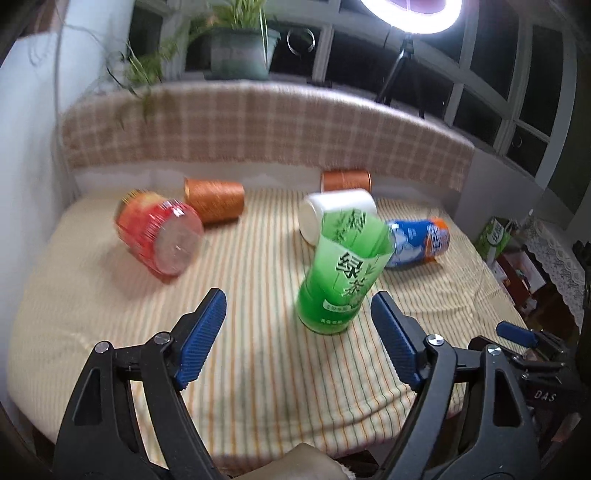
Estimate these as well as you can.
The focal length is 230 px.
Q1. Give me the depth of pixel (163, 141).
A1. roughly 32.3 cm

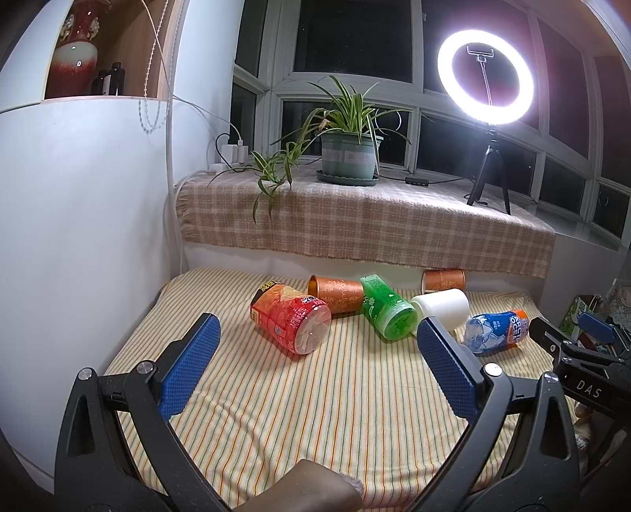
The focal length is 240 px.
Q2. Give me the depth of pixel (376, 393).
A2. roughly 27.1 cm

